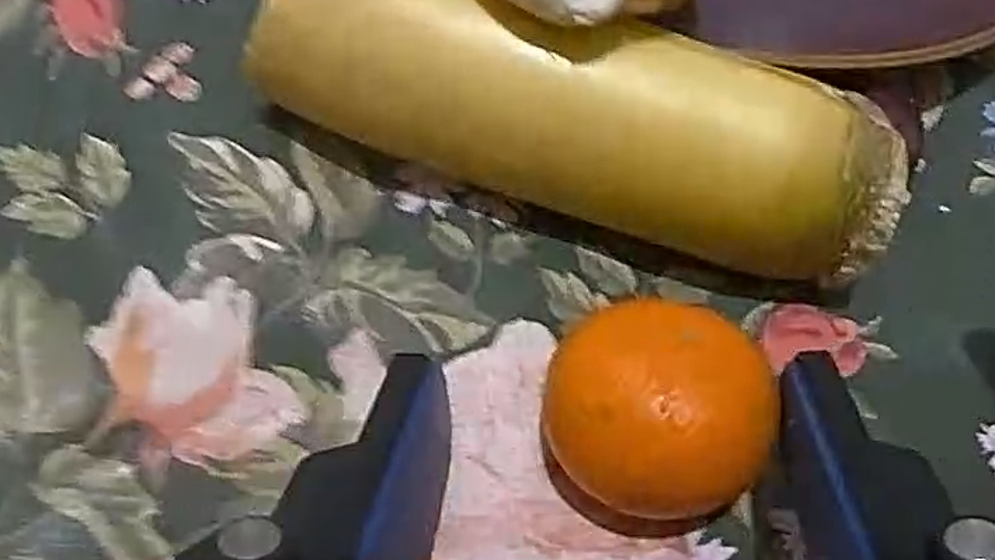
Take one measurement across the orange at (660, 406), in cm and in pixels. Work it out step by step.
True size ≈ 3.0 cm
Edges: (660, 299), (660, 520)
Size in pixels = 520 - 299 = 221 px
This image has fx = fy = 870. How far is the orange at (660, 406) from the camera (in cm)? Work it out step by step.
Depth = focal length * true size / size in pixels = 870 * 3.0 / 221 = 11.8 cm
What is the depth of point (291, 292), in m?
0.134
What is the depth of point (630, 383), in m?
0.108
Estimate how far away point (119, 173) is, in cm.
13.7
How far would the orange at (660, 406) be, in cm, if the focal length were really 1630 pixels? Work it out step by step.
Depth = focal length * true size / size in pixels = 1630 * 3.0 / 221 = 22.1 cm
